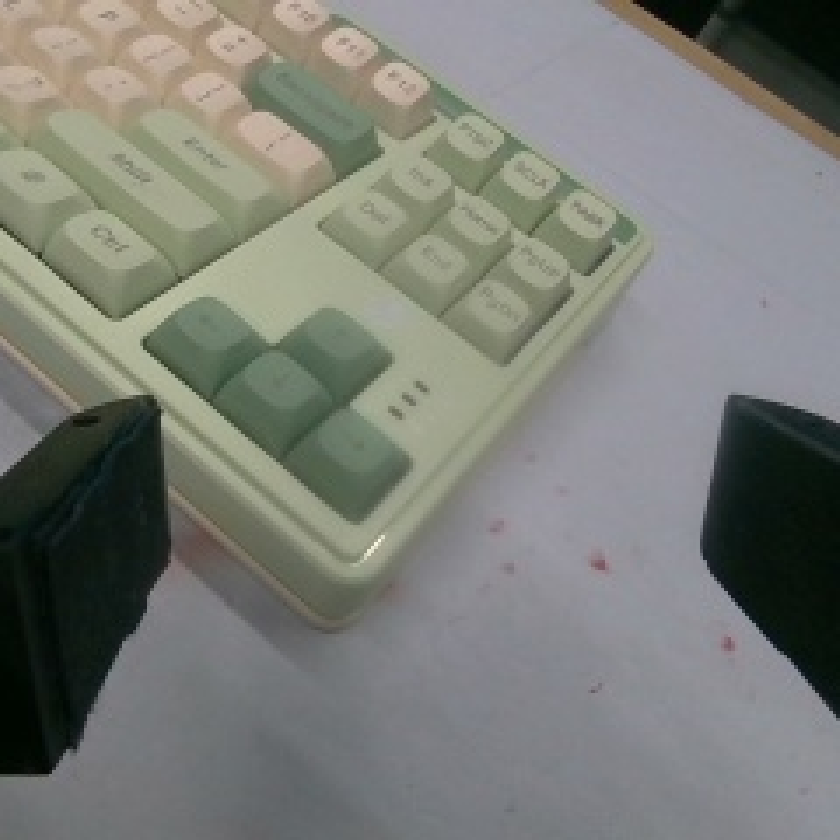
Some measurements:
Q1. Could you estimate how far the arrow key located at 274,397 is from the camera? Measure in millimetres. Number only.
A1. 147

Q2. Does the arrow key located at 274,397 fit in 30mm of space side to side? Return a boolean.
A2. True

